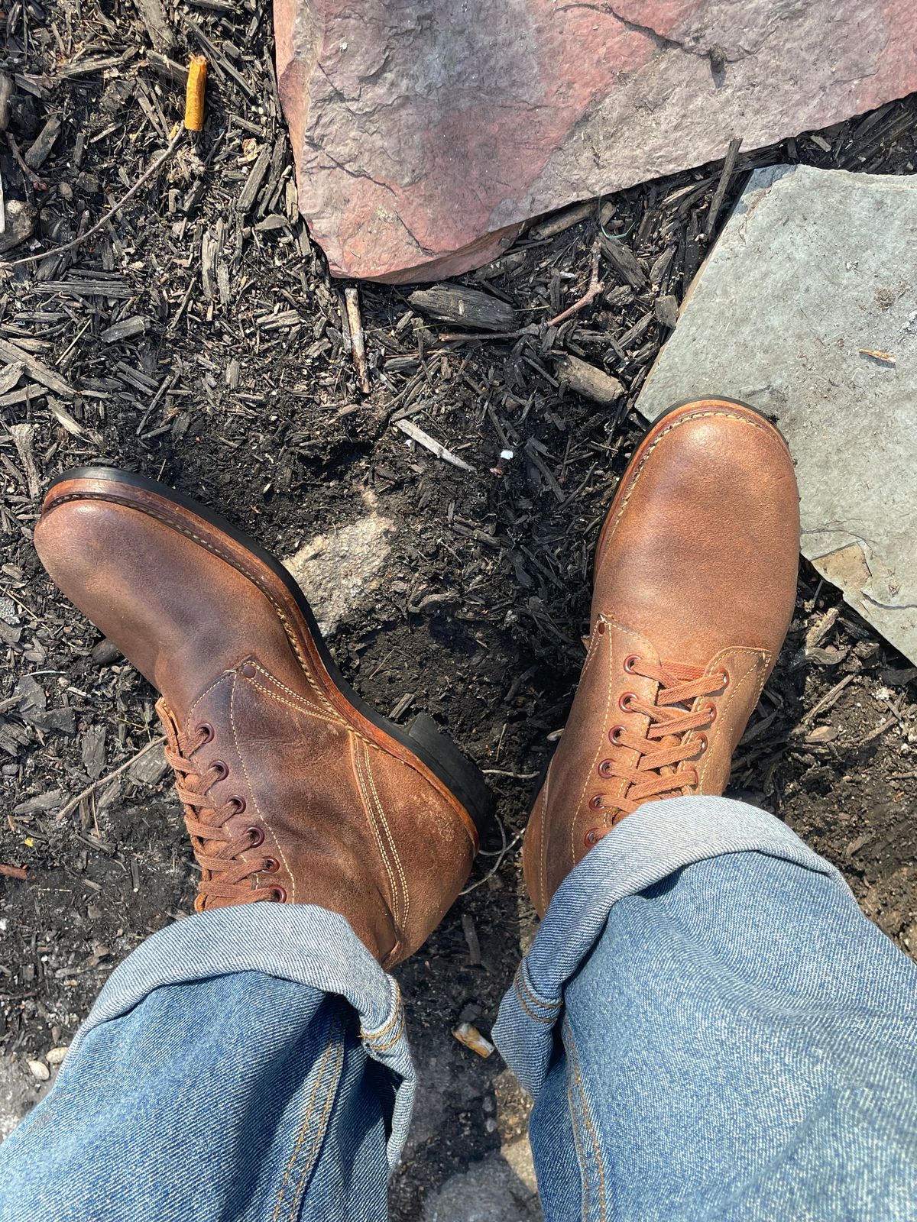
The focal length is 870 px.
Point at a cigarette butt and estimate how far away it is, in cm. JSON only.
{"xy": [196, 95], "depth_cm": 43.1}
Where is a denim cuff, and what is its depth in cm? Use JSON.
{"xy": [613, 883], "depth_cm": 36.0}
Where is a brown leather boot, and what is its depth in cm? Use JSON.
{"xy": [674, 627], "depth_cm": 46.3}
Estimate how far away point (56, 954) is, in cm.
50.7
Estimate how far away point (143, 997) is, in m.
0.347
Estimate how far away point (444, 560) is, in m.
0.470
